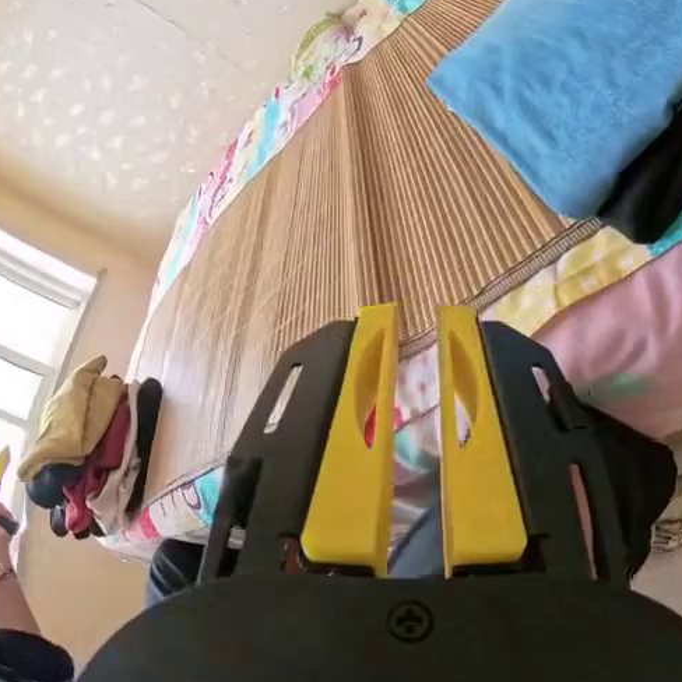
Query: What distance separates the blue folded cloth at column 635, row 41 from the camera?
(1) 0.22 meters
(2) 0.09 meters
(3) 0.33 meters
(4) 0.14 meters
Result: (4) 0.14 meters
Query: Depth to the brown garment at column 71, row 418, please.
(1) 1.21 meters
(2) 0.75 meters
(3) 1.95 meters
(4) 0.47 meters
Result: (2) 0.75 meters
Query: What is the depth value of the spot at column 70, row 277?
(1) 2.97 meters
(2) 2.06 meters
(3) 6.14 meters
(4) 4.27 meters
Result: (2) 2.06 meters
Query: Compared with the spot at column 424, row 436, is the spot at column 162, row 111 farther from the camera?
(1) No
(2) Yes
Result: (2) Yes
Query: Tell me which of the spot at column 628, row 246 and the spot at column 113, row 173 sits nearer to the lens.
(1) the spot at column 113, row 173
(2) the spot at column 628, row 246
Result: (2) the spot at column 628, row 246
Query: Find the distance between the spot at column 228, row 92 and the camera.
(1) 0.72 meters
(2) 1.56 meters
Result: (2) 1.56 meters
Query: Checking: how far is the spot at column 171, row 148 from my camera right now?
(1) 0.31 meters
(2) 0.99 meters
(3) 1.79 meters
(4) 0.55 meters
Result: (3) 1.79 meters
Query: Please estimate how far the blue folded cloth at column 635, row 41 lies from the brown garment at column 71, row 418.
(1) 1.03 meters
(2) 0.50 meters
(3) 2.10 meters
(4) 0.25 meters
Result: (1) 1.03 meters
